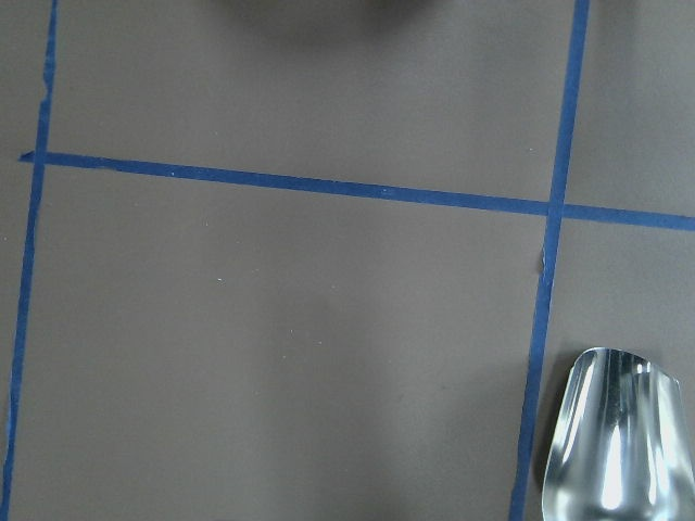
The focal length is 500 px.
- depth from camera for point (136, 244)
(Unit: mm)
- The depth is 396 mm.
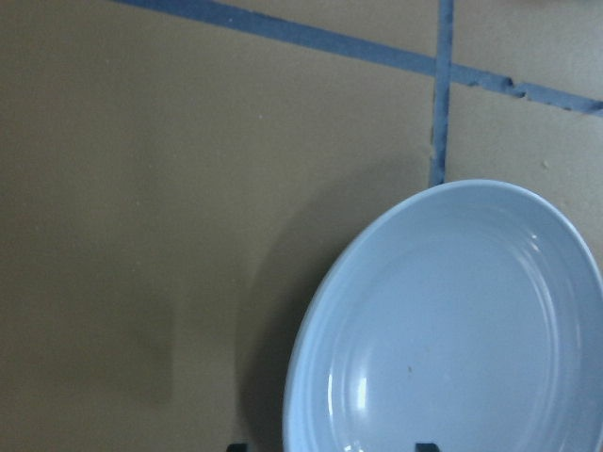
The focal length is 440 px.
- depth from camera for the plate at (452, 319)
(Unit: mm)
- The depth is 239 mm.
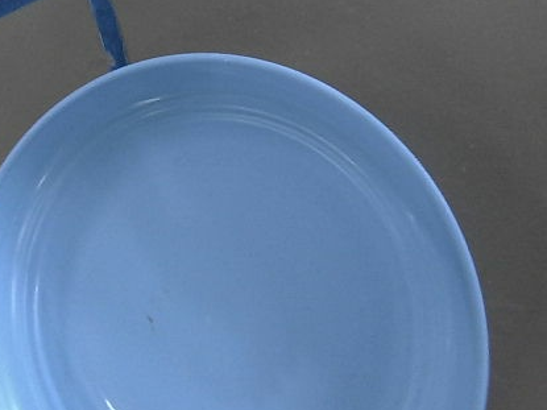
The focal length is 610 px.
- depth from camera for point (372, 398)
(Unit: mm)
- The depth is 228 mm.
